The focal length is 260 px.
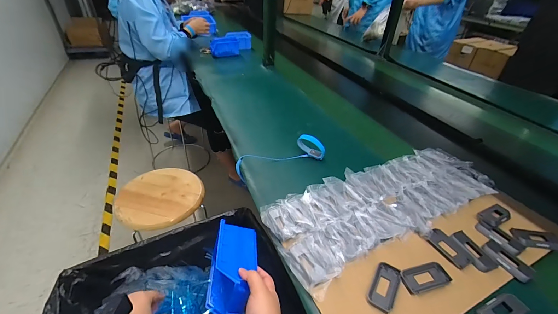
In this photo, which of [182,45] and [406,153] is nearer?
[406,153]

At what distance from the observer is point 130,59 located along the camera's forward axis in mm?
1278

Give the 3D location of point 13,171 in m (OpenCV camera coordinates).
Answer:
(-1.548, 0.083, 1.538)

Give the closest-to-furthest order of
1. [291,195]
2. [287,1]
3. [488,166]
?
[291,195], [488,166], [287,1]

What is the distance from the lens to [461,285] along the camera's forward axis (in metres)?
0.415

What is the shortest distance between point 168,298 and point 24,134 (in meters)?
1.970

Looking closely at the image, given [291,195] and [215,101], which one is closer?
[291,195]

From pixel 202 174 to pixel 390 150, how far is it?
143.7cm

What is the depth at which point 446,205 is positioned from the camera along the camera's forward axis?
1.778ft

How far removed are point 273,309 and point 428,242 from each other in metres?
0.306

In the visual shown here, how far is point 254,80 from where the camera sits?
1138 mm

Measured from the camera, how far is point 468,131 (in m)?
1.062

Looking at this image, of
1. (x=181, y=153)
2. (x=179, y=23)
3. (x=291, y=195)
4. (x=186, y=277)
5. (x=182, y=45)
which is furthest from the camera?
(x=181, y=153)

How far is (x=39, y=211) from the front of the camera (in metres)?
1.327

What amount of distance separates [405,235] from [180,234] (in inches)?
20.52

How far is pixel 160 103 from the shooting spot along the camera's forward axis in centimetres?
136.0

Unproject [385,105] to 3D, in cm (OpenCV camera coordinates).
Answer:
(51.9, -25.0, 129.0)

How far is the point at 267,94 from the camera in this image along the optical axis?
1.019 meters

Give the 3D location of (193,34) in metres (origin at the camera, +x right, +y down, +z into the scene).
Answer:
(-0.423, -0.607, 1.303)

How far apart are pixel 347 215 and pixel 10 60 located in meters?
2.592

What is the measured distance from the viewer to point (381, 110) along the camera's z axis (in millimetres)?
1366

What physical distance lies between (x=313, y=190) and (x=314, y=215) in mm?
69
